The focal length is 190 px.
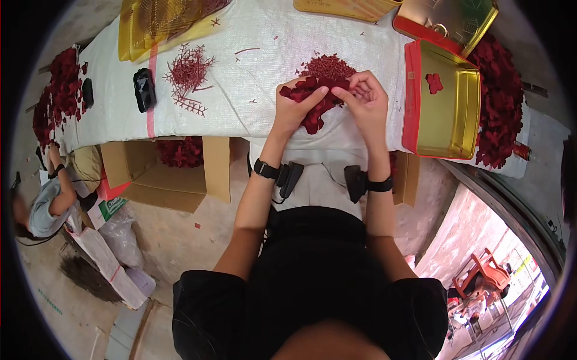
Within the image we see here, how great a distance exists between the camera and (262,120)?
35.5 cm

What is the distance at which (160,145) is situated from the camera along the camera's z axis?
2.979ft

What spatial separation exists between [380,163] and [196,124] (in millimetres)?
377

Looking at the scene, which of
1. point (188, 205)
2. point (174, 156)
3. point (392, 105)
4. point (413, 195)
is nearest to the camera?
point (392, 105)

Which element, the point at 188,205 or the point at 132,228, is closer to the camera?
the point at 188,205

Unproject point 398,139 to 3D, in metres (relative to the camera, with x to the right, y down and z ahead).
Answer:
(0.239, -0.100, 0.369)

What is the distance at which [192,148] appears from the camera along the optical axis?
821 mm

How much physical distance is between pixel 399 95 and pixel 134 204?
201.9 cm

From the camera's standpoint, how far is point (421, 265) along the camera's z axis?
149.3 cm

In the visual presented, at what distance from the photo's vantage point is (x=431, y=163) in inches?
39.95

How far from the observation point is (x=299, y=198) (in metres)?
0.406

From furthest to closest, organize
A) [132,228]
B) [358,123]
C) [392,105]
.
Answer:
[132,228] → [392,105] → [358,123]

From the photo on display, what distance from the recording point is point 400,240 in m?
1.375

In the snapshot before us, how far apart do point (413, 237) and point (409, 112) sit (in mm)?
1473

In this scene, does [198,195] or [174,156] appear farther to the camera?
[174,156]

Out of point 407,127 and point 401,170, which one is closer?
point 407,127

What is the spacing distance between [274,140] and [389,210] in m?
0.265

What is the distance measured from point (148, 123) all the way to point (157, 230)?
133.6 centimetres

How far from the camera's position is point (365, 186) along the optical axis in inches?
12.91

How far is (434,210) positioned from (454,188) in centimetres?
25.8

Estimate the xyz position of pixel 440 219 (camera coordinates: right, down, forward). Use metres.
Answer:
(1.276, 0.323, 1.214)

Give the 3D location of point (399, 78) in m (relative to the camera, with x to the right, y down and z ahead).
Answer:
(0.228, -0.225, 0.304)

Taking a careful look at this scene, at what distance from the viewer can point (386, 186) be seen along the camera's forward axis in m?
0.311
